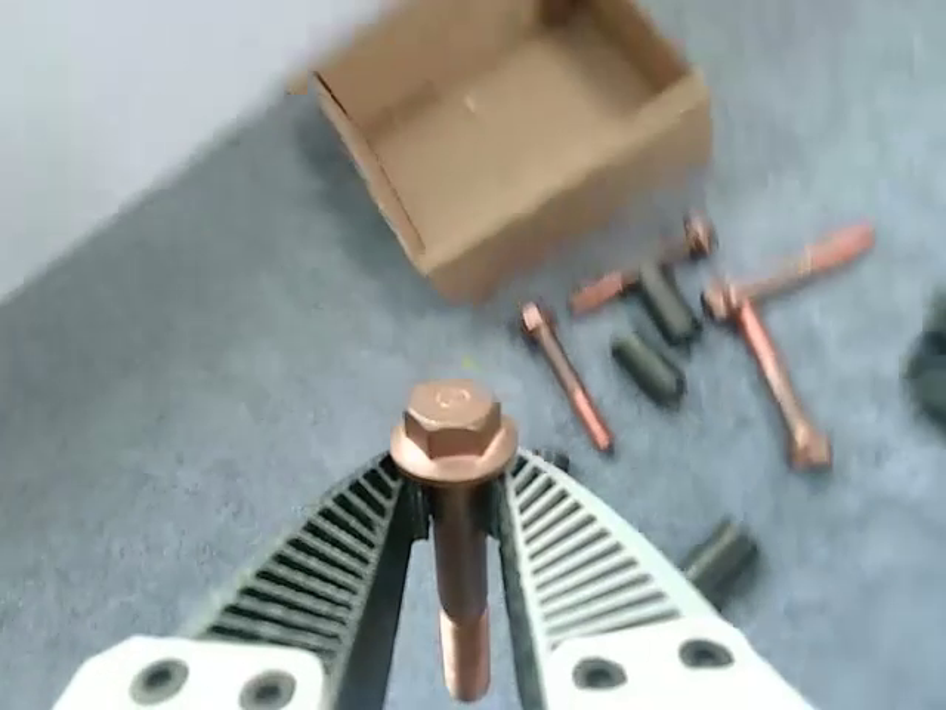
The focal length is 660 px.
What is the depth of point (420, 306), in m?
0.360
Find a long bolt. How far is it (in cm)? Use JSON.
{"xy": [698, 243], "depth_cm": 30.9}
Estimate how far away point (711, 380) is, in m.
0.300
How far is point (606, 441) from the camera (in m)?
0.299
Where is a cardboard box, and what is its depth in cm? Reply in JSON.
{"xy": [500, 124], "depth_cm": 37.7}
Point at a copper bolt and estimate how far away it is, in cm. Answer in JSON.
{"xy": [537, 318], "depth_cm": 32.1}
